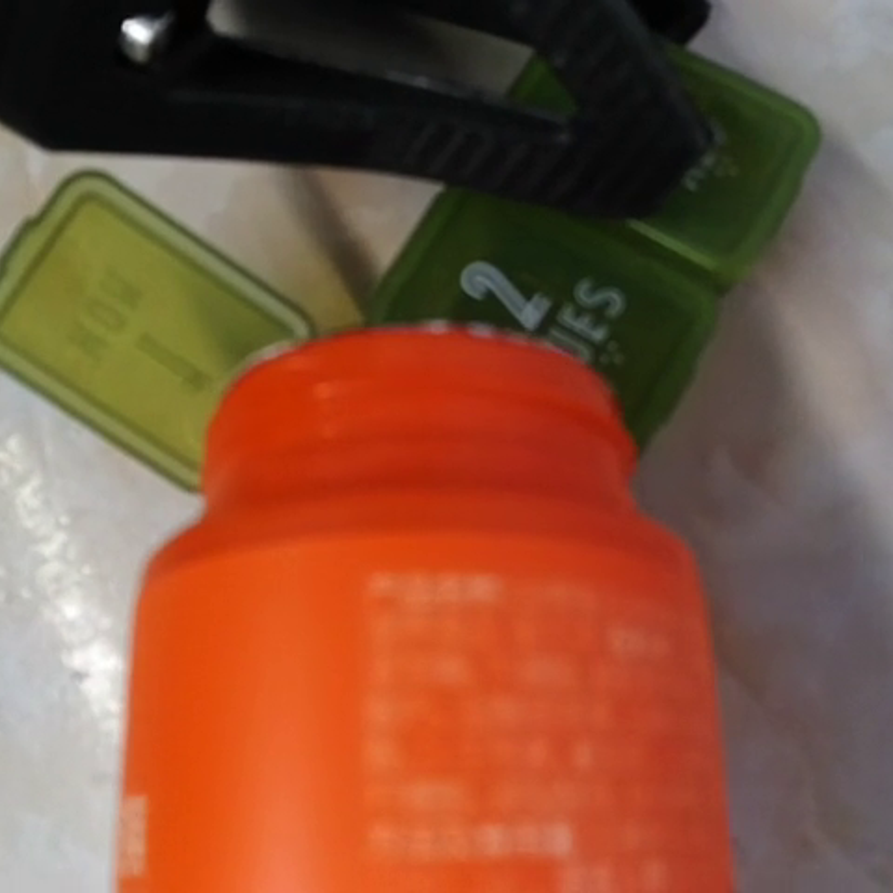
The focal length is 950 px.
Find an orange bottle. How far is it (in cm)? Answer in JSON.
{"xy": [423, 668], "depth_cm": 5.8}
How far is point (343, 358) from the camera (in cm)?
7.4
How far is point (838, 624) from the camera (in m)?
0.127
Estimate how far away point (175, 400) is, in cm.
12.2
